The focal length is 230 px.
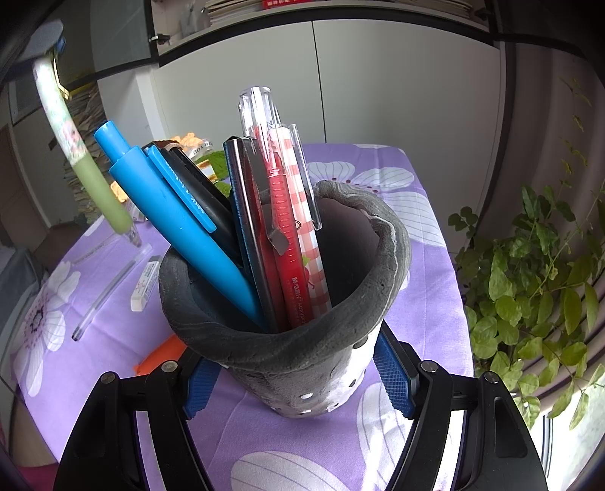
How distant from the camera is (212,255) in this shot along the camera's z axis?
0.211 ft

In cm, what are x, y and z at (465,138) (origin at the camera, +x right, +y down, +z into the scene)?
(47.0, -34.2, 47.3)

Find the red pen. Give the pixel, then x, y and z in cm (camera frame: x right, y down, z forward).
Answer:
[287,241], at (-0.4, -0.5, 6.9)

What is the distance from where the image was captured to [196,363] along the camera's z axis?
0.248 feet

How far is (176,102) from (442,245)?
802 mm

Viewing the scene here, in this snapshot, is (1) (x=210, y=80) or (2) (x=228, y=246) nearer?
(2) (x=228, y=246)

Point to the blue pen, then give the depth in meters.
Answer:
(177, 230), 0.055 meters

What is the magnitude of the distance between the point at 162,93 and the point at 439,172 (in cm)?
91.1

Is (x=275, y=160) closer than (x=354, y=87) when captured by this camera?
Yes

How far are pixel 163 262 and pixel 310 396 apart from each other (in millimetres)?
64

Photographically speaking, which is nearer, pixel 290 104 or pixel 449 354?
pixel 449 354

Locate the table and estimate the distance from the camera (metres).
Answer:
(432, 267), 0.170 metres

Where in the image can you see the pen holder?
(299,331)

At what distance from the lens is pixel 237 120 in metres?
0.583

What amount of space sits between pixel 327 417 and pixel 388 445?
0.126ft

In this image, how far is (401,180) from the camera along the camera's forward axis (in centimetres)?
27.3

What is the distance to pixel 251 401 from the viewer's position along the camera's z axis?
114mm

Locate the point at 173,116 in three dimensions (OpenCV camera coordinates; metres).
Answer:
(-0.419, -0.469, 0.582)

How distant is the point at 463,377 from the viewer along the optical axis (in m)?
0.065

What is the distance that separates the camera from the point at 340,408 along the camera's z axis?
107mm

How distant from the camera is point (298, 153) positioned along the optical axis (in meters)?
0.071
